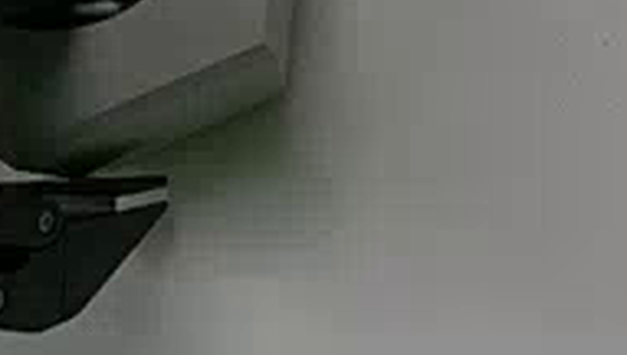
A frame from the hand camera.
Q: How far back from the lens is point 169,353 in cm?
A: 18.2 cm
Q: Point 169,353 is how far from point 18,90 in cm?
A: 7.6 cm
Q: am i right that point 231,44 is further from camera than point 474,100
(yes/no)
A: no
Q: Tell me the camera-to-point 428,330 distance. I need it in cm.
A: 18.1 cm
